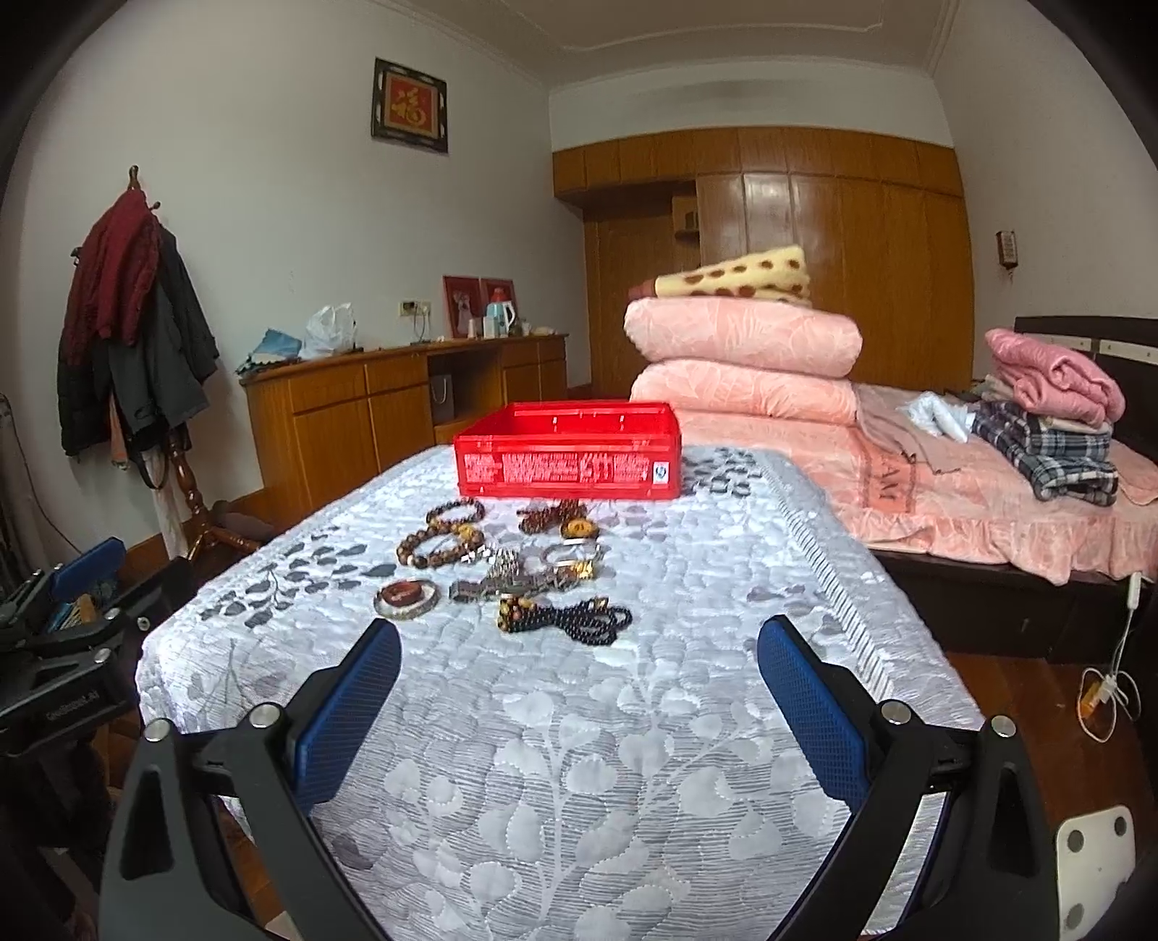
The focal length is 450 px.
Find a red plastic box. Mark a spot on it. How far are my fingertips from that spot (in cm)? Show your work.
Where the fingertips would meet: pixel (582, 616), depth ≈ 12.9 cm
Red plastic box: pixel (569, 453), depth ≈ 45.8 cm
Forward = object depth - fingertip depth = 45.8 - 12.9 = 32.9 cm
Right of the fingertips ≈ -1.1 cm
Down from the fingertips ≈ -7.8 cm
Straight-line distance = √(forward² + right² + down²) = √(32.9² + (-1.1)² + (-7.8)²) = 33.8 cm
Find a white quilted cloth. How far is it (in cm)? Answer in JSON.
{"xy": [580, 761], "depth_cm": 16.9}
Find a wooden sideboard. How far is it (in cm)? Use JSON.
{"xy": [406, 406], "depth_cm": 196.2}
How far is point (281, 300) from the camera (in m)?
1.66
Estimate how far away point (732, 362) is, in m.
1.10
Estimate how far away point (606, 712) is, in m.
0.20
